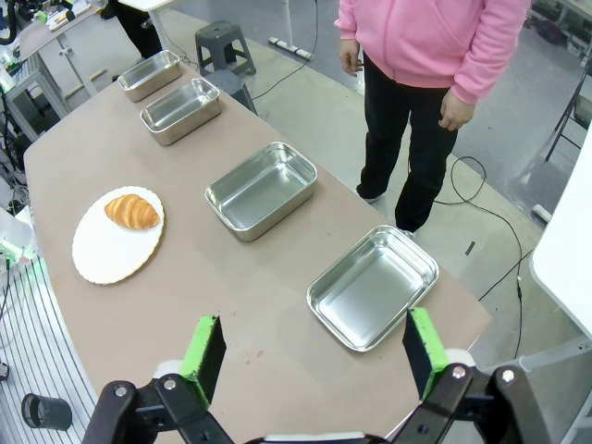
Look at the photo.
**Question:** please estimate depth for the surface at x=379, y=181
Answer in m.
**Answer:** roughly 1.5 meters

**Question:** Depth reading at the surface at x=534, y=163? Answer in m.
**Answer:** roughly 1.7 meters

**Question:** Estimate the camera's range to the surface at x=507, y=331. Answer in m.
**Answer:** roughly 1.3 meters

**Question:** ok so the surface at x=297, y=24 and the surface at x=482, y=280, which one is further away from the camera in this shot
**Answer:** the surface at x=297, y=24

**Question:** Estimate depth: the surface at x=105, y=78. Answer in m.
**Answer:** roughly 2.4 meters

